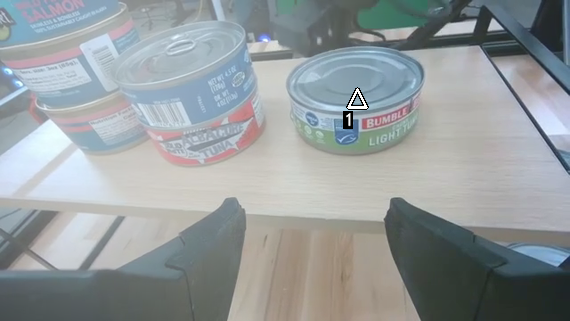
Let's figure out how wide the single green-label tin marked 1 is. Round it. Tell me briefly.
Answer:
I'd put it at 3 in.
